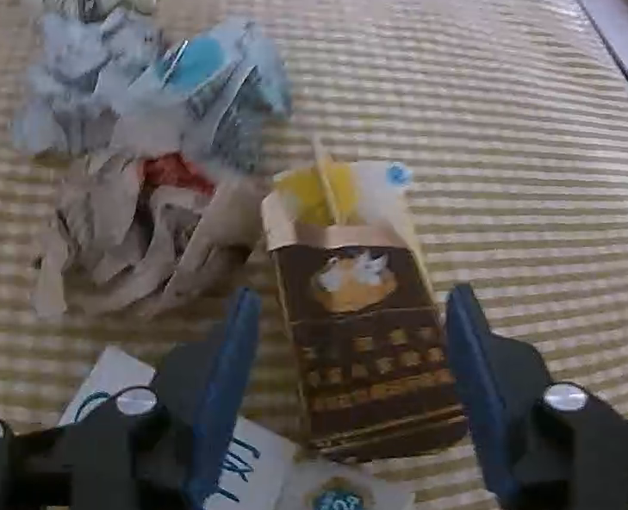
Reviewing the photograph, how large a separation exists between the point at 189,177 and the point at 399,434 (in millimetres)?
108

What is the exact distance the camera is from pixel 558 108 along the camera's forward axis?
0.320 metres

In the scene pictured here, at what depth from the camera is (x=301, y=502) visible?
0.150 m

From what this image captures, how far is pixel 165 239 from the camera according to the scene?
0.163 metres

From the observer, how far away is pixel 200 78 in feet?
0.685

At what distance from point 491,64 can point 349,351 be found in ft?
0.835

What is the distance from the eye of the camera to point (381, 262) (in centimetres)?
17.2

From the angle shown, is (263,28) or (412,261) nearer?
(412,261)

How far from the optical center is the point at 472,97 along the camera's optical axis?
306 millimetres

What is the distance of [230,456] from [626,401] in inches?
7.63

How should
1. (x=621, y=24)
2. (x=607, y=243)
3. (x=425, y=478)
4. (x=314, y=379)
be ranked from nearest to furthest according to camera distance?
1. (x=314, y=379)
2. (x=425, y=478)
3. (x=607, y=243)
4. (x=621, y=24)

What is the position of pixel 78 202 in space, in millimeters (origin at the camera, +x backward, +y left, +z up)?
(-156, 75, 14)

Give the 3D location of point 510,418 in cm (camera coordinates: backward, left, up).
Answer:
(-7.9, -3.1, -2.7)

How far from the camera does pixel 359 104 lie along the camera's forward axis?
0.284 meters

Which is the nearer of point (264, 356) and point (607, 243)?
point (264, 356)

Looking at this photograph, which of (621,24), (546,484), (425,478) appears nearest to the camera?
(546,484)

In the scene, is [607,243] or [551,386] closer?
[551,386]

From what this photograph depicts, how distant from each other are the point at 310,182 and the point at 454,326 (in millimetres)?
112

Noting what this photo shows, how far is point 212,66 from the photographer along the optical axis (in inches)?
8.27

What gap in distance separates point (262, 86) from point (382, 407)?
16.1 centimetres

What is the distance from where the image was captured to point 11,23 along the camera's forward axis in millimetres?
260

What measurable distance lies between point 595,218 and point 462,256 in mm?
100

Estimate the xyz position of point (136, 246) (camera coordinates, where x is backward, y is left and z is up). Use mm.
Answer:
(-160, 55, 1)
